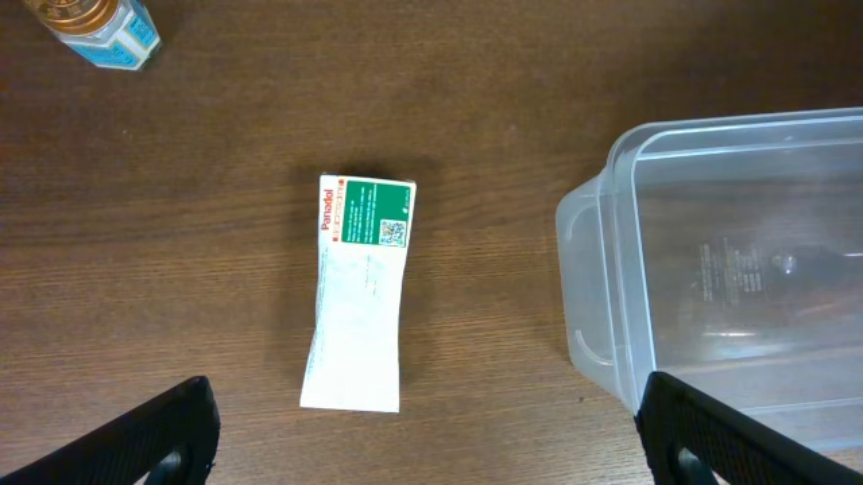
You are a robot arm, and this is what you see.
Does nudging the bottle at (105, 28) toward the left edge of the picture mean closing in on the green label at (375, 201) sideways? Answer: No.
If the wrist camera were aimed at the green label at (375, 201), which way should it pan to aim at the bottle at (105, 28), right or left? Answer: Left.
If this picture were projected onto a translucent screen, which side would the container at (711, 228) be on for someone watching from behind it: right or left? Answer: Left.
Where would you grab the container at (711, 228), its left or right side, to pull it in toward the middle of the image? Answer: Left.
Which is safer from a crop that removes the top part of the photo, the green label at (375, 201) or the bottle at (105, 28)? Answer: The green label.
